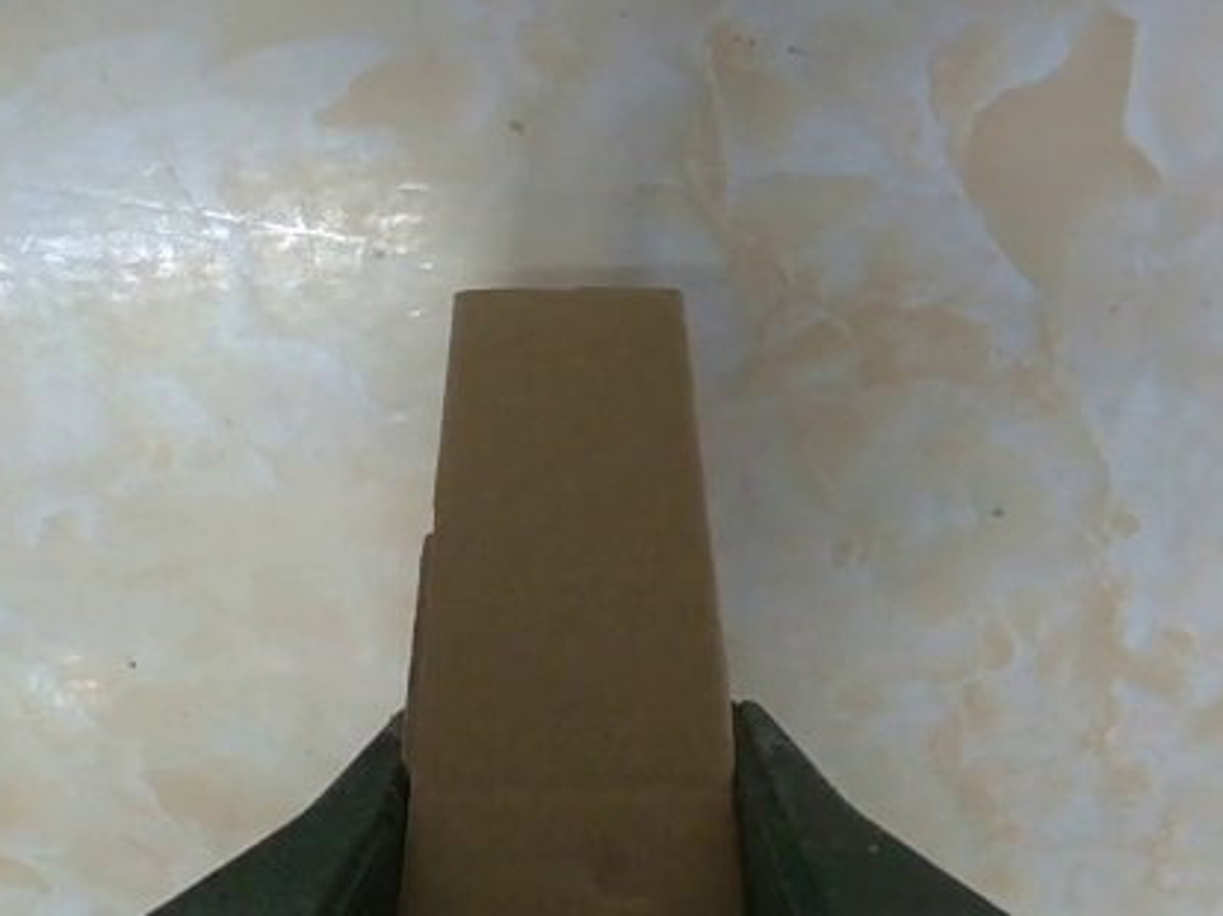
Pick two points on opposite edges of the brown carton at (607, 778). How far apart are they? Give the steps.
True span: about 3.0 cm
Edges: (412, 778), (731, 778)
Span in the image = 731 - 412 = 319 px
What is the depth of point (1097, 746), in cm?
28.5
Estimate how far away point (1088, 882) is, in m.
0.317
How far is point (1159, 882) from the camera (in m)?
0.321
